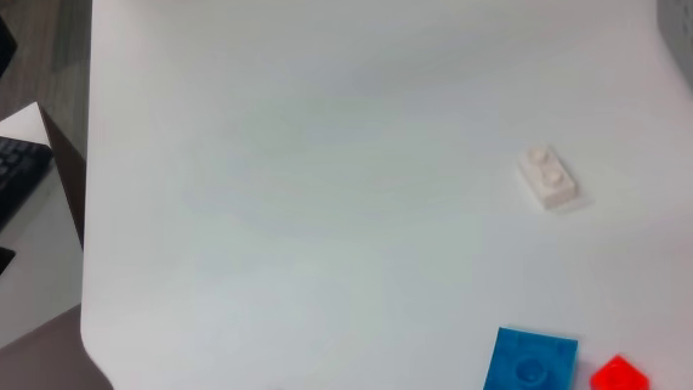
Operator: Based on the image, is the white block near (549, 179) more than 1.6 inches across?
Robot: no
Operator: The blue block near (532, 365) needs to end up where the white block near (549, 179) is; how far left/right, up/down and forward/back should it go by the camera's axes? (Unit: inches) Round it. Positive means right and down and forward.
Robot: 1, -3, 2
